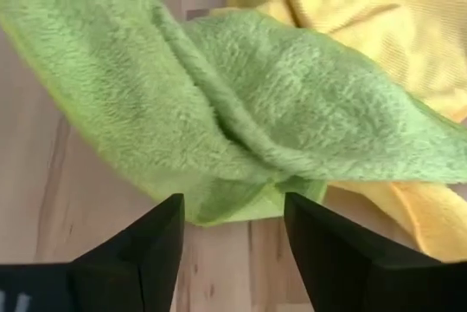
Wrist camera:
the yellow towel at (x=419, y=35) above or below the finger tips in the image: above
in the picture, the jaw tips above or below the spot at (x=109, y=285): above
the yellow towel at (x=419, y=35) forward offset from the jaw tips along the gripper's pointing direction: 12.7 cm
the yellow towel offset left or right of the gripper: right by 14.2 cm
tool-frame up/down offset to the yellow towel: up by 6.8 cm
